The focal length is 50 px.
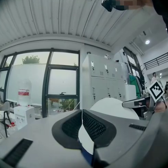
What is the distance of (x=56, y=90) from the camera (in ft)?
4.368

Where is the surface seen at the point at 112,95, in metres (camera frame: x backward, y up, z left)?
(-0.906, -0.217, -0.543)

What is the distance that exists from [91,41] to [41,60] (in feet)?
5.884

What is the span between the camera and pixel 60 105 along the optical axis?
1.346 metres

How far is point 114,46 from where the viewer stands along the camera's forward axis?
5.448 ft

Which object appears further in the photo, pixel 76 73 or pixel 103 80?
pixel 76 73

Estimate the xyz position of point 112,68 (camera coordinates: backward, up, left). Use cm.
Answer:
(-103.3, 32.5, -62.4)

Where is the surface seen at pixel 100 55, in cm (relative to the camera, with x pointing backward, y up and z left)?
(-167.1, 98.7, -56.8)

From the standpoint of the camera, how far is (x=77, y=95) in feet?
4.734

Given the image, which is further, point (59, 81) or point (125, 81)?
point (59, 81)

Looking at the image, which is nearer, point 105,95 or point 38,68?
point 105,95

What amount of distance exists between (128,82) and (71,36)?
86.06 inches

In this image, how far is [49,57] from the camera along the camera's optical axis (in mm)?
1347

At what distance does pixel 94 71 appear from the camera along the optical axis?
871 mm

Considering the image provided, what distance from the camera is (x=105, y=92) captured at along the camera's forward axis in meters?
0.863

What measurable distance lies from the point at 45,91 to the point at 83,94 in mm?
1008

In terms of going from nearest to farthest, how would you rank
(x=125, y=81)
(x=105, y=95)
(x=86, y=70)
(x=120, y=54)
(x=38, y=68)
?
(x=105, y=95) → (x=86, y=70) → (x=125, y=81) → (x=38, y=68) → (x=120, y=54)

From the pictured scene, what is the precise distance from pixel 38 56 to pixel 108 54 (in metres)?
2.576

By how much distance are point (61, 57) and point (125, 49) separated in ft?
16.641

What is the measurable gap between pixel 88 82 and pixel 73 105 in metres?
0.956

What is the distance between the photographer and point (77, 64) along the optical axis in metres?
1.656

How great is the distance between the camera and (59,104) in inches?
52.69

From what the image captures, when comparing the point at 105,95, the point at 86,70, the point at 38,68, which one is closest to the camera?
the point at 105,95
